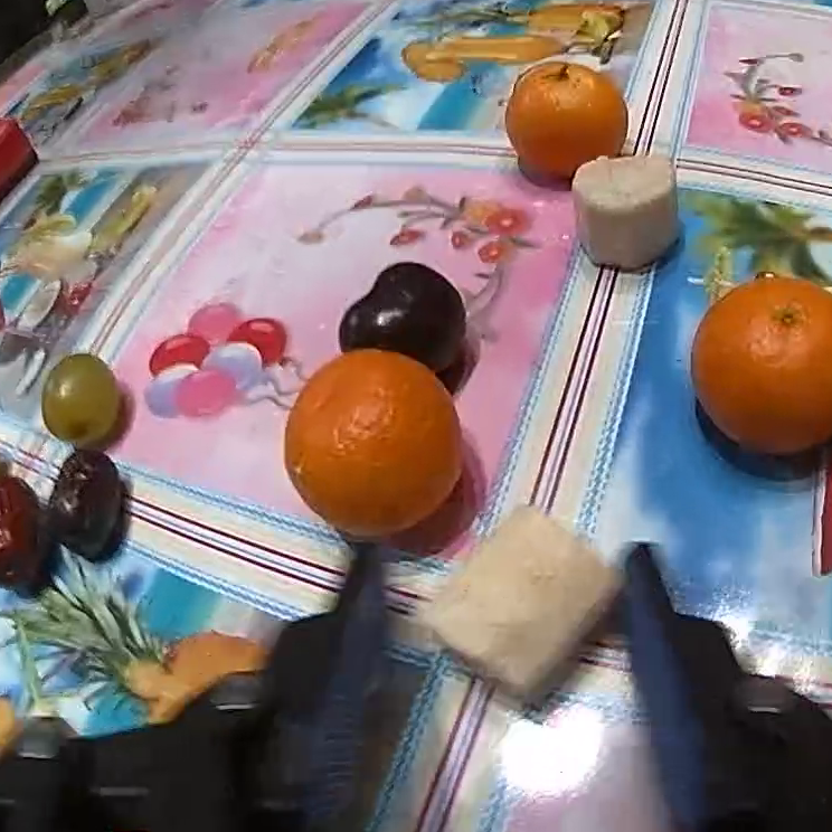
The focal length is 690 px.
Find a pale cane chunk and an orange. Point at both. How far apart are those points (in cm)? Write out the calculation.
Pale cane chunk: pixel (535, 591), depth ≈ 10.5 cm
Orange: pixel (776, 353), depth ≈ 12.0 cm
Difference in the image plane ≈ 6.0 cm
Depth difference = 12.0 - 10.5 = 1.5 cm
Distance = √(difference in the image plane² + depth difference²) = √(6.0² + 1.5²) = 6.2 cm
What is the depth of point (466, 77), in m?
0.248
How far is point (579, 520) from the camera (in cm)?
13.6
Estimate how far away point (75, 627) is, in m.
0.136
